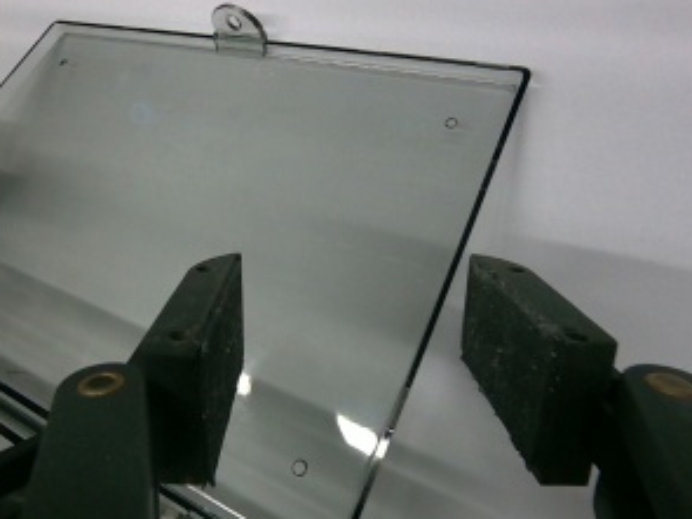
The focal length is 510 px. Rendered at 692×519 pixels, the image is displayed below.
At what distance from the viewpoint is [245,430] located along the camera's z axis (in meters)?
0.141

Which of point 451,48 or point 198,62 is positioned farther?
point 198,62

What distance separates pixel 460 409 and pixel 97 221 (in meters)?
0.135

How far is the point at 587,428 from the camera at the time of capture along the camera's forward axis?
0.068 metres

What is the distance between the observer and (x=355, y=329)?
13.6cm

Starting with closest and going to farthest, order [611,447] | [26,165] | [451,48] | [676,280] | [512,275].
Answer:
[611,447], [512,275], [676,280], [451,48], [26,165]

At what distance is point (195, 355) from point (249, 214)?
9.2cm

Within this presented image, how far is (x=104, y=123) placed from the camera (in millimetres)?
182

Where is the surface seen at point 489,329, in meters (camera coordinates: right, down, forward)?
(0.023, 0.012, 0.086)

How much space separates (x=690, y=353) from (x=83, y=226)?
7.13 inches

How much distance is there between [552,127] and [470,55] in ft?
0.099

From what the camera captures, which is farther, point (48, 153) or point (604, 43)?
point (48, 153)

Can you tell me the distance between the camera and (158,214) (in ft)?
0.544

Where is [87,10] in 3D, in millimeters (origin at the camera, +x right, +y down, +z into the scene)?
(-103, -99, 196)

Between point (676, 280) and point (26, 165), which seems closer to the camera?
point (676, 280)

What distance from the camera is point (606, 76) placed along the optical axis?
0.127 meters

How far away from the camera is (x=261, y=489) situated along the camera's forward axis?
13.6 centimetres

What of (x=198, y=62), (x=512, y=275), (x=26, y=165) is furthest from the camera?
(x=26, y=165)

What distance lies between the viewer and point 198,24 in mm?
175

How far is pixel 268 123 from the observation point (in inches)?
6.19

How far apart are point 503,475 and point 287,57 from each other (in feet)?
0.432

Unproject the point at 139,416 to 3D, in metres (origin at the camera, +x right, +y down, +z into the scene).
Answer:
(-0.025, 0.019, 0.059)

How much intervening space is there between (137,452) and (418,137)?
11.0 cm
